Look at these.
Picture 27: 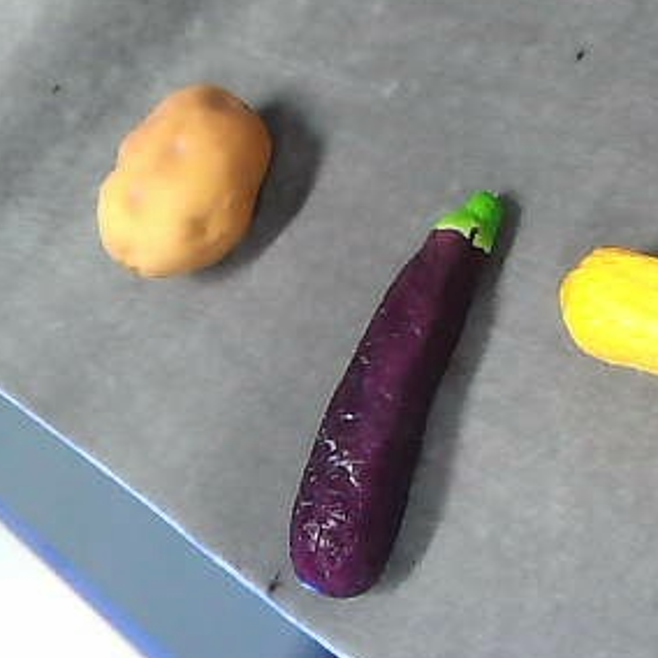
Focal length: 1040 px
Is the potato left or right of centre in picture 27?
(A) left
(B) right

A

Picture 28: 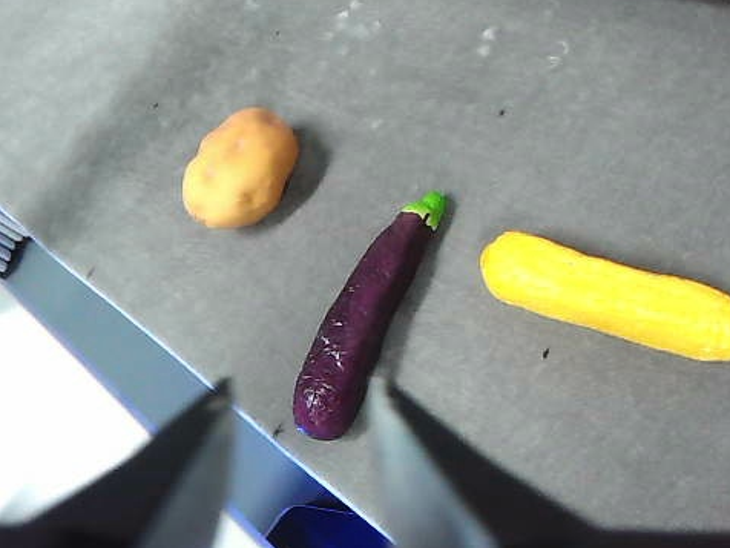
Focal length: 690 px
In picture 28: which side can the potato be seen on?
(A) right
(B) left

B

